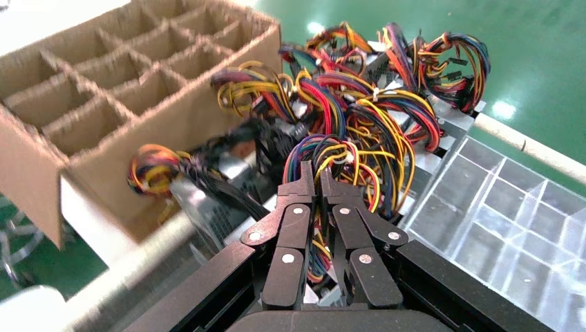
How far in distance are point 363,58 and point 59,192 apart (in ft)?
1.475

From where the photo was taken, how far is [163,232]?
40.0 cm

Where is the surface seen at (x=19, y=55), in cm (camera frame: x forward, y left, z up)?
(44.8, 41.4, 17.0)

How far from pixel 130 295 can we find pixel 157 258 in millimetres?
53

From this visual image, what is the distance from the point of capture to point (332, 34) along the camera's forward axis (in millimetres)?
517

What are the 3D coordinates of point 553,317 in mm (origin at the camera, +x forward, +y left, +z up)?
(425, -366, -211)

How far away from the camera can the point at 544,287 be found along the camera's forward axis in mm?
452

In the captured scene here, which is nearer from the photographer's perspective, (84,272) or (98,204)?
(98,204)

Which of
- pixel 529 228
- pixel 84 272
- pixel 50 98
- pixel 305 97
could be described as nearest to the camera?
pixel 305 97

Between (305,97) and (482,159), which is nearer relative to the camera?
(305,97)

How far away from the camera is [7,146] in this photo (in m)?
0.374

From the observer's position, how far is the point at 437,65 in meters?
0.436

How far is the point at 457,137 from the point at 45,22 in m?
1.246

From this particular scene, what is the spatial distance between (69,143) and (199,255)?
0.228 m

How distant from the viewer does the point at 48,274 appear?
4.421 ft

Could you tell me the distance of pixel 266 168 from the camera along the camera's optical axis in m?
0.379

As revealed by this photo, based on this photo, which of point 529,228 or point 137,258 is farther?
point 529,228

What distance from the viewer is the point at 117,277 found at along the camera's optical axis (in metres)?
0.365

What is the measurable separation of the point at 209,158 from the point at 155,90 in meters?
0.183

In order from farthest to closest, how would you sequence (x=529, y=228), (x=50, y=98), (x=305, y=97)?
(x=529, y=228) > (x=50, y=98) > (x=305, y=97)

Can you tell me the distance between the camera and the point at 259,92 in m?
0.388

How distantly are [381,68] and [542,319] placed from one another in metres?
0.446

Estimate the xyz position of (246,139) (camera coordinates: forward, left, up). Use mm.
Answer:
(373, 61, 37)
